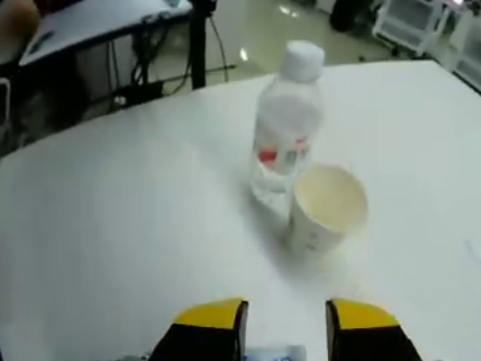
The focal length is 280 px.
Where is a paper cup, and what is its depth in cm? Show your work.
Location: (328, 209)
Opposite edges: (290, 208), (365, 218)
Apparent size = √((365 − 290)² + (218 − 208)²) = 76 px
Physical size ≈ 6.4 cm
Depth = focal length × physical size / apparent size = 280 × 6.4 / 76 = 23.6 cm
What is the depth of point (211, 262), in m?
0.256
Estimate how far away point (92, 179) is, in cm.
29.3
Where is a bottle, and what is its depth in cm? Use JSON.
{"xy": [288, 118], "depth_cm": 22.4}
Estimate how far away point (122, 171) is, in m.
0.310
